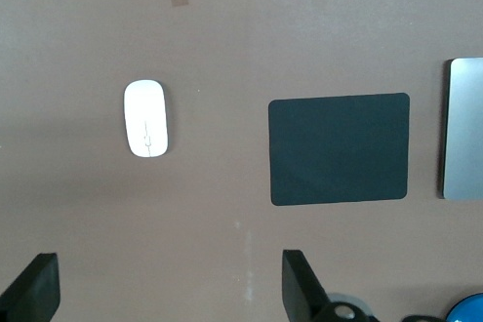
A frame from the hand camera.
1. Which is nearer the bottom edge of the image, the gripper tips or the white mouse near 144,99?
The gripper tips.
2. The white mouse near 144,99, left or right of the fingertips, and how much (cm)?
Left by 6.4 cm.
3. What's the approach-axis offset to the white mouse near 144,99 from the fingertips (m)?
About 0.384 m.
